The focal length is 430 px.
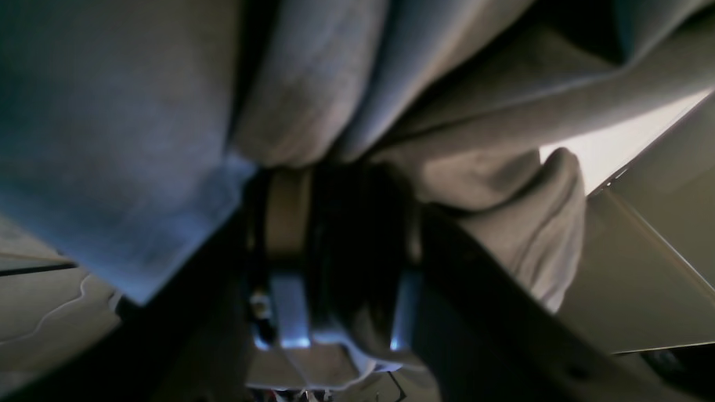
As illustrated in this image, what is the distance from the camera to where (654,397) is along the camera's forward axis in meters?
0.054

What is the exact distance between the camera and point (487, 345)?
0.065 meters

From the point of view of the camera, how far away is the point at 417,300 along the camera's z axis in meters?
0.085

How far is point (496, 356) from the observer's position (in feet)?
0.208

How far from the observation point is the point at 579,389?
0.054 m

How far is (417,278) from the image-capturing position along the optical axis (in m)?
0.082

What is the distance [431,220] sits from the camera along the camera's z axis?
0.089 metres
